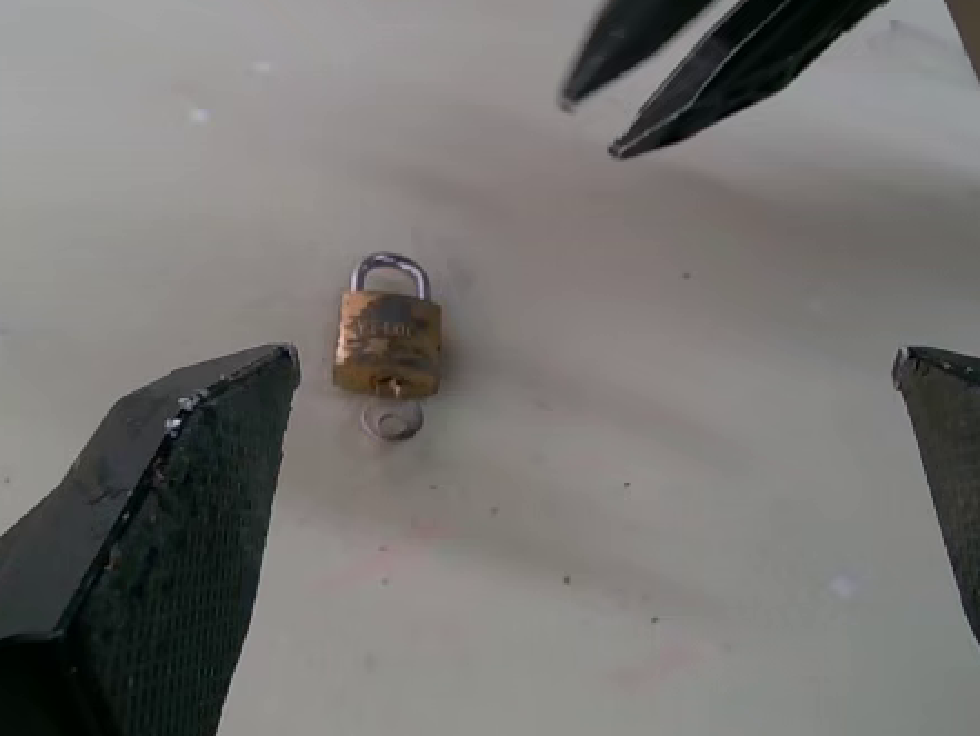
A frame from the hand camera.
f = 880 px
Quick check: the brass padlock wider than 10 millimeters? (Y/N)
Y.

distance camera the brass padlock
Report lengths in mm.
197

